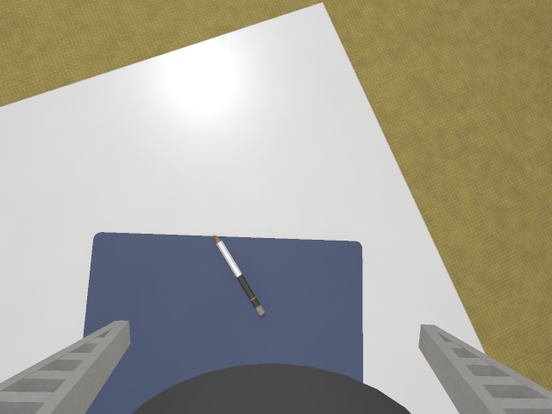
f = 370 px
Question: Of the spot at (205, 83) and the pencil seen at (239, 276), which do my fingertips lie closer to?
Answer: the pencil seen at (239, 276)

Question: Which way should you move, and how far in each direction, so you point directly at the spot at (117, 118)? Roughly is fine.
Answer: 7 in to the left, 3 in up

Question: Estimate the straight-line distance from the gripper tips to the spot at (287, 213). Roughly is fine.
Answer: roughly 12 in

Question: fingertips to the spot at (117, 118), forward component along the gripper's axis only? Roughly is fine.
Answer: roughly 12 in

